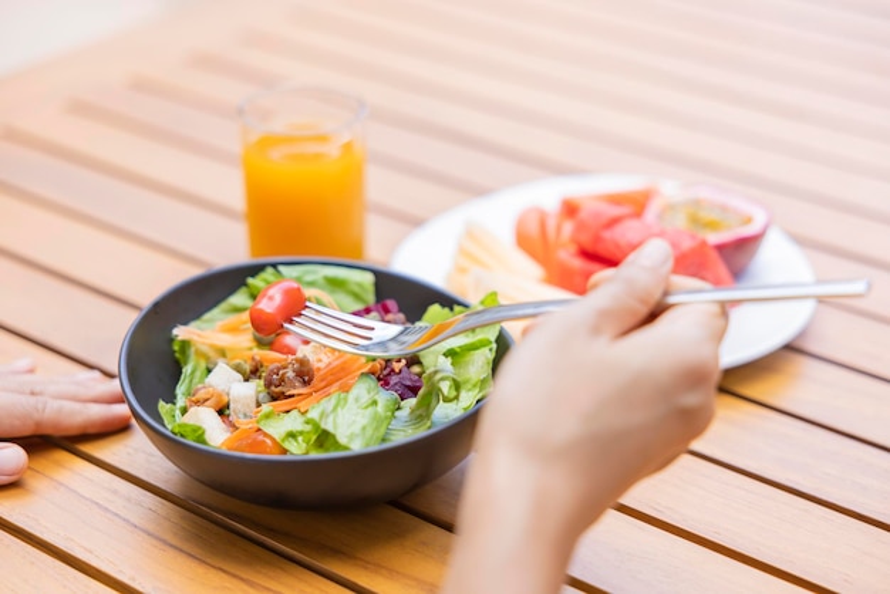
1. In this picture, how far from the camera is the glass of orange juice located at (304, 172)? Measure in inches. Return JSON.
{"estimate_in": 33.2}
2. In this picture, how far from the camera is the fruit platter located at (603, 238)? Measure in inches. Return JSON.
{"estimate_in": 32.3}
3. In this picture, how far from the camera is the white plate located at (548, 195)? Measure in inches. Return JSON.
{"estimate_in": 35.8}
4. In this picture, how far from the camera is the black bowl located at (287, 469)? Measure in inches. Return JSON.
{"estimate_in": 25.5}
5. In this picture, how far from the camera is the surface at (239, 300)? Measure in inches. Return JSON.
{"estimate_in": 29.9}
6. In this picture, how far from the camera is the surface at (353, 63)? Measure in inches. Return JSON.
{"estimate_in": 43.7}
